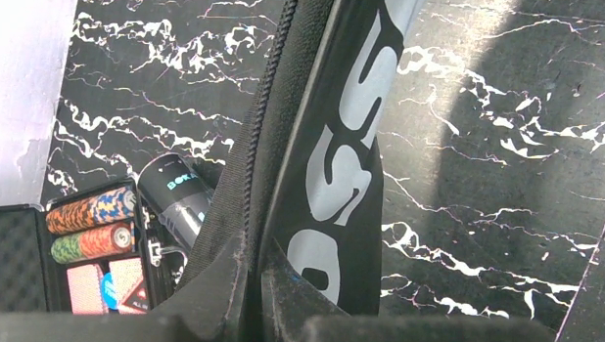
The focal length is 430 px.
- In this picture, how far from the camera is the point at [486, 24]?
- 37.0 cm
- Work out how far the point at [136, 208] is from the point at [22, 181].
- 28.4 cm
- Is it the case that the point at [136, 208] lies farther from the camera than the point at [22, 181]? (Y/N)
- N
- distance camera the point at [293, 110]
- 11.9 cm
- From the point at [149, 300], how far is the point at [52, 68]?
- 40.4 cm
- Work out how far the point at [149, 300] is from the camera's viewpoint.
- 48.9 cm
- How far does the camera sit from the point at [52, 68]?
- 63.2 cm
- Can you tell if the point at [28, 254] is more than 100 cm away from the camera? (Y/N)
- N
